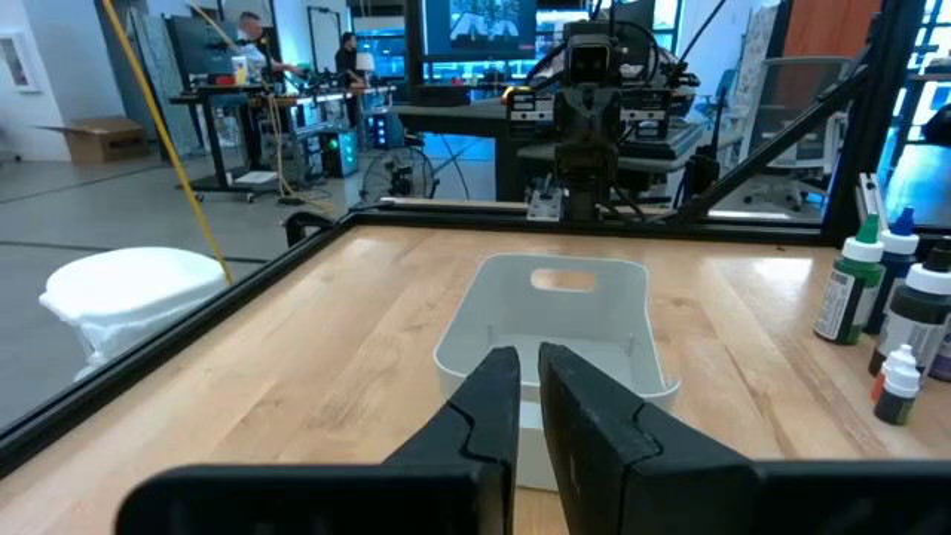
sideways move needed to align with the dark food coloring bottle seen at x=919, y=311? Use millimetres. right 315 millimetres
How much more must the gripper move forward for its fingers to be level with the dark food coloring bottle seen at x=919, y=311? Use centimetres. 22.8 centimetres
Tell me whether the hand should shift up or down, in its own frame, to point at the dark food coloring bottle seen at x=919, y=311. down
